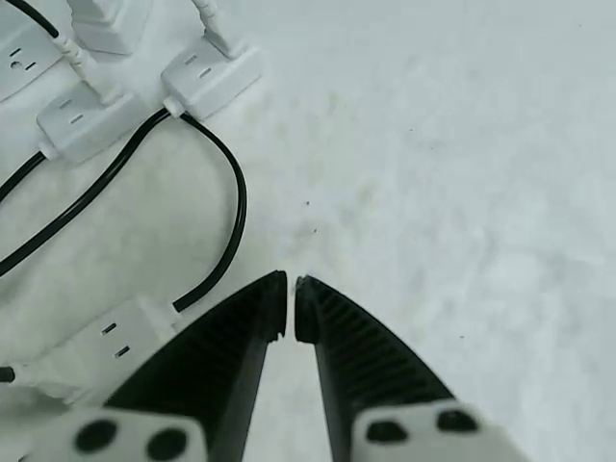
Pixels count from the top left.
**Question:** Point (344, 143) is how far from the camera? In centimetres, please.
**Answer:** 22.5 centimetres

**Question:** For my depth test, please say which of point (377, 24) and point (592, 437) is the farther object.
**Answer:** point (377, 24)

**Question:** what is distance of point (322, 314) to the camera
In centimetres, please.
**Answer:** 11.5 centimetres

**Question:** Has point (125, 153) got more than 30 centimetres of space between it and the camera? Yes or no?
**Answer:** no

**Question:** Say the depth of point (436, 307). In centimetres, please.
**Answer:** 19.5 centimetres

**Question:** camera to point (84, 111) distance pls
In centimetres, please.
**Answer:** 22.2 centimetres

